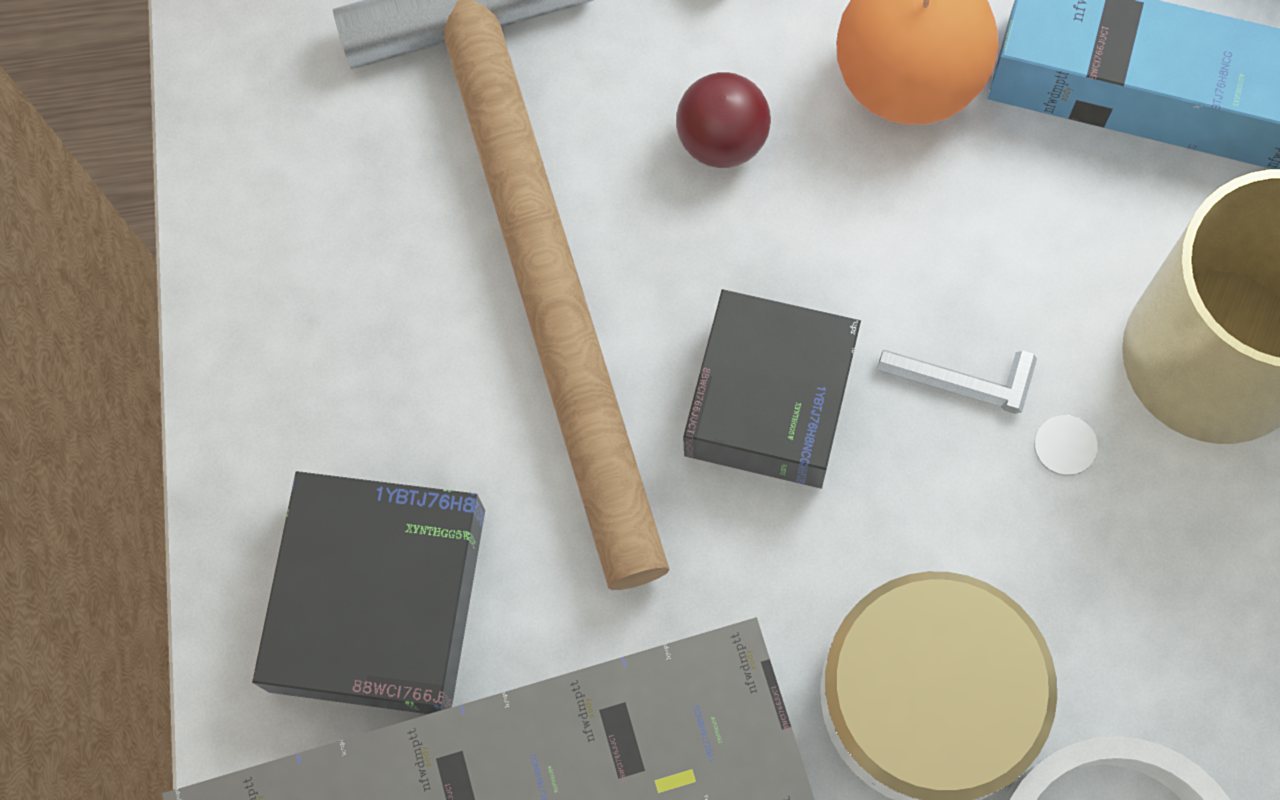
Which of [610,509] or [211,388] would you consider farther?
[211,388]

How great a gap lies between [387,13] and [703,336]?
19.4 cm

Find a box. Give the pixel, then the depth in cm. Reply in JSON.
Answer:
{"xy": [370, 593], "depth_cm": 65.1}

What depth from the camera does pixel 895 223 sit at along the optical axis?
0.719 meters

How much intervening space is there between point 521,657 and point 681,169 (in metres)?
0.218

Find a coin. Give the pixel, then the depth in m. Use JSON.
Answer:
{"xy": [1065, 445], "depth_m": 0.685}

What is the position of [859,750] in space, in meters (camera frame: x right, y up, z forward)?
(0.080, -0.127, 0.620)

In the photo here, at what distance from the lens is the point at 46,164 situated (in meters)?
1.340

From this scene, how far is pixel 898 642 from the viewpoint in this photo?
0.630 meters

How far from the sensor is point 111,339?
4.762ft

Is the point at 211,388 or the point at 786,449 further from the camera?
the point at 211,388

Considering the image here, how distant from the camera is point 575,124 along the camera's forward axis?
29.10 inches

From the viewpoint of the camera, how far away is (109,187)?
1.785m

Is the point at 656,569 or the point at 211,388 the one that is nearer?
the point at 656,569

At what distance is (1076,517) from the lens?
67.7 centimetres

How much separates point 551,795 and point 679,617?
91 millimetres

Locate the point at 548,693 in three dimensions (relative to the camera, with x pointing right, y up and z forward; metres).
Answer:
(-0.034, -0.108, 0.632)

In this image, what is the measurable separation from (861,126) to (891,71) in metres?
0.051

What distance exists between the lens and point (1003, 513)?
679 mm
